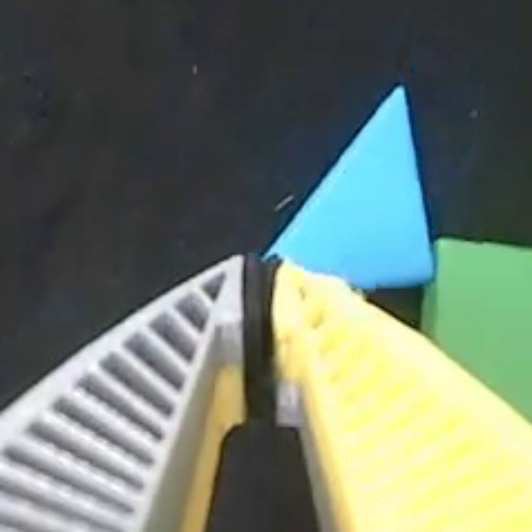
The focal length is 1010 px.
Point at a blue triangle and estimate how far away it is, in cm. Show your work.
Pixel: (367, 200)
Edge pixels: (332, 167), (432, 246)
Size in pixels = sqrt((432 - 332)^2 + (246 - 167)^2) = 127 px
Real size: about 2.2 cm
Depth = focal length * real size / size in pixels = 1010 * 2.2 / 127 = 17.5 cm
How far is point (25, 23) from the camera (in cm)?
17.9
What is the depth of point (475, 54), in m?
0.20
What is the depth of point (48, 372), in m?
0.17
